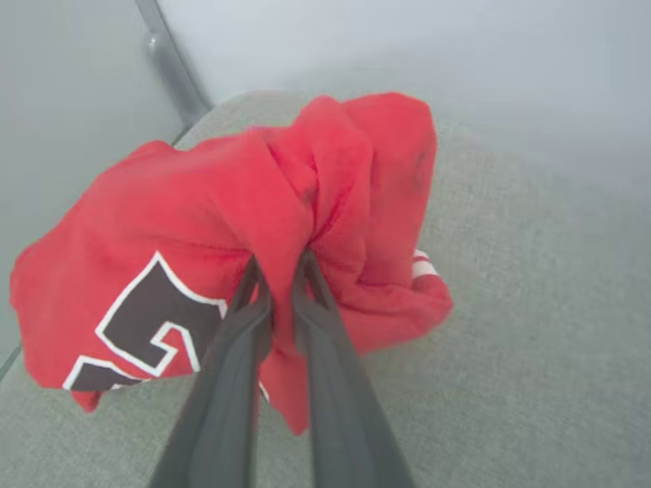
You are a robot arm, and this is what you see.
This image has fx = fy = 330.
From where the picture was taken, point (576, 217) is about 9.1 inches away.
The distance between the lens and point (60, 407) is 7.2 inches.
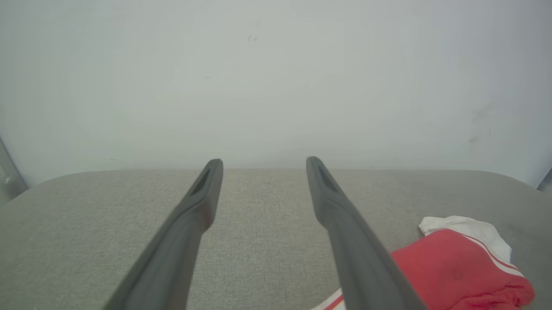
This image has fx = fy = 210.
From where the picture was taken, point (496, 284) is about 8.2 inches away.
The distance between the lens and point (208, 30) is 18.4 inches.
